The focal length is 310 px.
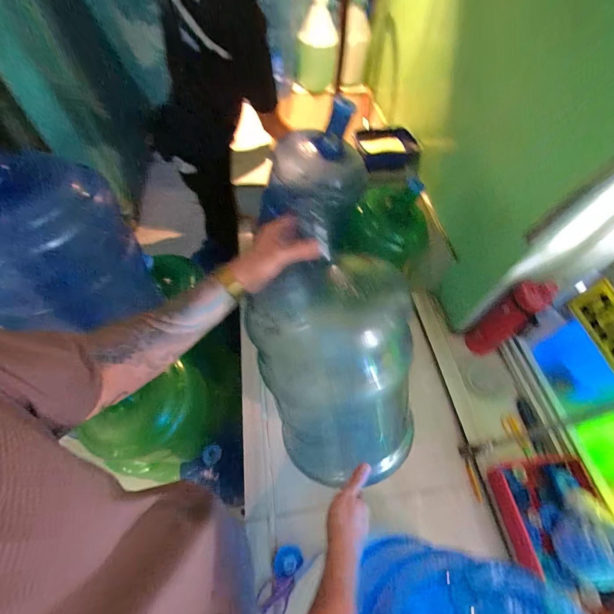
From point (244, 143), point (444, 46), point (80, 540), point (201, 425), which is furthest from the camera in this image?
point (444, 46)

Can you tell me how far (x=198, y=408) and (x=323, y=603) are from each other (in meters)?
0.643

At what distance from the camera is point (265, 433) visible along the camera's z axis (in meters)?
0.730

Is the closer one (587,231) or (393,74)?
(587,231)

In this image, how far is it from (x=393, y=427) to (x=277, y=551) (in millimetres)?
373

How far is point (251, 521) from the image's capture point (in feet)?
2.065

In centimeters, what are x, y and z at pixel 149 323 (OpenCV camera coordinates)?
(-20.4, 2.1, 40.0)

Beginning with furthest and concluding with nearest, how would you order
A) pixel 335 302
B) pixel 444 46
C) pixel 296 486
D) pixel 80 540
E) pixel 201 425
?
pixel 444 46 > pixel 201 425 > pixel 296 486 > pixel 335 302 > pixel 80 540

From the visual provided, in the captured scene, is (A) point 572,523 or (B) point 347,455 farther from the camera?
(A) point 572,523

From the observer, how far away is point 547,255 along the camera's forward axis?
0.653m

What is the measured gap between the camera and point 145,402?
2.208 feet

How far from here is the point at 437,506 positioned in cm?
67.0

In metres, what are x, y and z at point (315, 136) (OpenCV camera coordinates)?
(0.023, -0.428, 0.774)

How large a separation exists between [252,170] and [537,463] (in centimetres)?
106.7

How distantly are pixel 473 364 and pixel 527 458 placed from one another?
0.798 ft

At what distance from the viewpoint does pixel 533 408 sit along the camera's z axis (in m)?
0.774

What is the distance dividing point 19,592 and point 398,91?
1804mm

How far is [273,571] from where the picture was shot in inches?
23.57

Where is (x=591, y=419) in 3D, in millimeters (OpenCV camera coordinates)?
(683, 271, 740)

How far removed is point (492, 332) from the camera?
2.677 feet

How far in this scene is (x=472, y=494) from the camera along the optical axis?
2.178 feet

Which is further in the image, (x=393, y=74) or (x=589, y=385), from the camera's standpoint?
(x=393, y=74)

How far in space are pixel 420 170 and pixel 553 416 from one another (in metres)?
0.818
